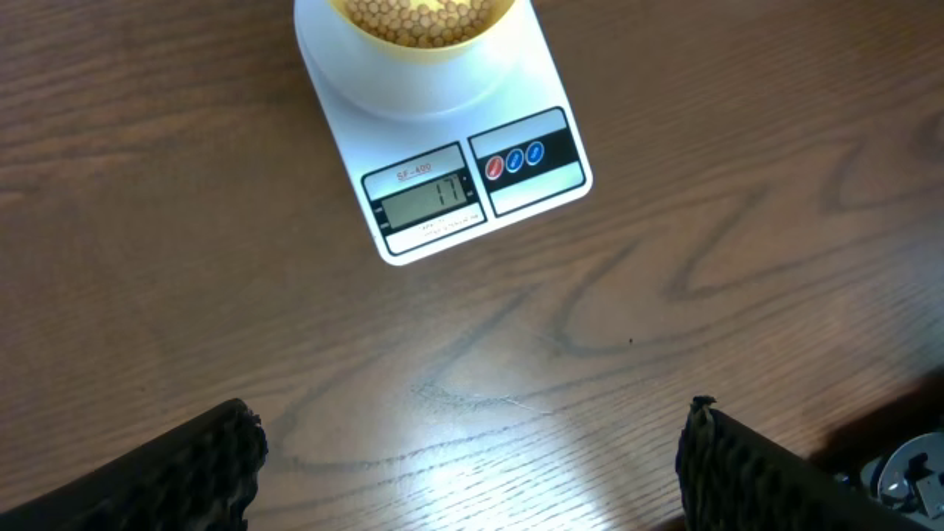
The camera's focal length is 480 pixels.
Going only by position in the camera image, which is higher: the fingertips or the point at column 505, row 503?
the fingertips
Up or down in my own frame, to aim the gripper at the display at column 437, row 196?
down
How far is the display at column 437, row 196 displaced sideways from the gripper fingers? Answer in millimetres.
24 left
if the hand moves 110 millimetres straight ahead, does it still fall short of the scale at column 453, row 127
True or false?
true
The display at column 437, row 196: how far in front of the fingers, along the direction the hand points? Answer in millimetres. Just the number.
227
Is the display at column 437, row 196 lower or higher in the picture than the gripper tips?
higher
